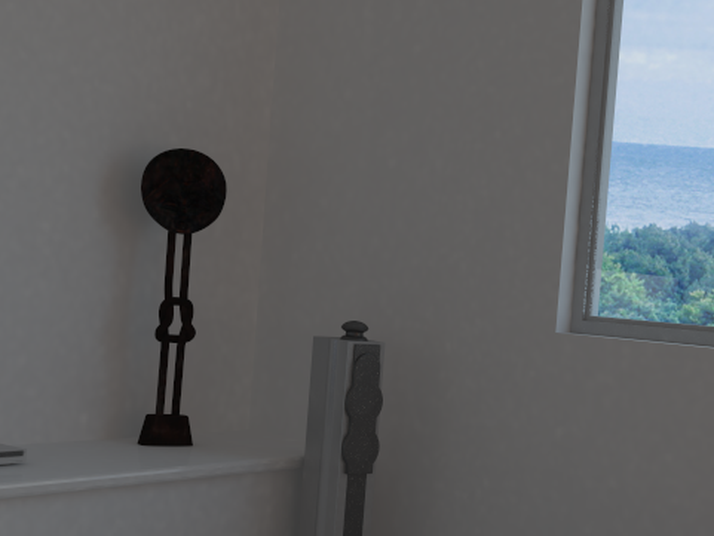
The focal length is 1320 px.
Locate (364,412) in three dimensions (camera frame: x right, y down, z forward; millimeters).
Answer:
(28, 529, 4826)

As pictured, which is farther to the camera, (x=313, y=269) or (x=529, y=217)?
(x=313, y=269)

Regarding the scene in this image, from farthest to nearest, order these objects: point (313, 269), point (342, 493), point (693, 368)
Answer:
point (313, 269), point (342, 493), point (693, 368)

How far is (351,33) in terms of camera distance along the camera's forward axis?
5479mm

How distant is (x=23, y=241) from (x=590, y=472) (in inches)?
86.1

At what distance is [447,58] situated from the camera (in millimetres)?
5162

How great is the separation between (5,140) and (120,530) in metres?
1.42

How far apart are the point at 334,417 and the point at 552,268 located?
3.19 ft

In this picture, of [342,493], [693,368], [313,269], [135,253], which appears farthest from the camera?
[313,269]

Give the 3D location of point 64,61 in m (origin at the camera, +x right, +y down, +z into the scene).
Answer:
(-1.05, -0.74, 4.90)

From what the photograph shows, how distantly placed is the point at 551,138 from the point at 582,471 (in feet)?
4.02

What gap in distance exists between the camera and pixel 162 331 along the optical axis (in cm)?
502

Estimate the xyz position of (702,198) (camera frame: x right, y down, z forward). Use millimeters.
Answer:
(1219, -247, 4580)

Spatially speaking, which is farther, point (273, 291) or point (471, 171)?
point (273, 291)

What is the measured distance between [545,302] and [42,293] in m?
1.83

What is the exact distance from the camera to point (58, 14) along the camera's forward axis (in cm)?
487

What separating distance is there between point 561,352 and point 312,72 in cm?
169

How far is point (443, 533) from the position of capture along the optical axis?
5049 mm

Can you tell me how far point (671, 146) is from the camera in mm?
4670

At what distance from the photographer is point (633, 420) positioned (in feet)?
15.0

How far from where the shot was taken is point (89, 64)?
4.99 m

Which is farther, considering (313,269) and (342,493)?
(313,269)

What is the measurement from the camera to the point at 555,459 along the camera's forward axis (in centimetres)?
475
